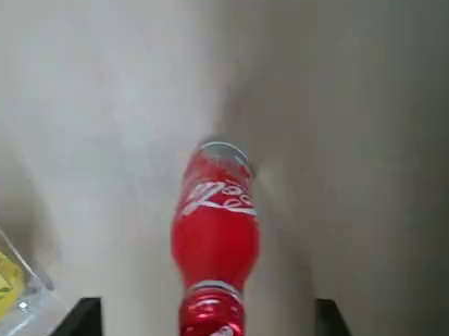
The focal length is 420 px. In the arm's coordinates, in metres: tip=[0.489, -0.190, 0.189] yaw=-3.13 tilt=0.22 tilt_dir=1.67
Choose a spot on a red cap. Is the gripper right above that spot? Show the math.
Red cap: at (212, 325)
Going straight down, the gripper lands at: (216, 219)
Gap right in the picture ≈ 0.001 m
Gap up in the picture ≈ -0.017 m
Picture right, in the arm's axes = (cos(yaw), sin(yaw)) = (cos(-3.13), sin(-3.13)) = (-1.000, -0.012)
Picture up, in the arm's axes = (-sin(yaw), cos(yaw)) = (0.012, -1.000)
Move = gap right × picture right + gap up × picture up = 0.001 × (-1.000, -0.012) + (-0.017) × (0.012, -1.000) = (-0.001, 0.017) m
New position = tip + move = (0.489, -0.190) + (-0.001, 0.017) = (0.488, -0.173) m
Length of the move = √((-0.001)² + 0.017²) = 0.017 m
Lined up (within 0.02 m)? 0.017 < 0.02, so yes
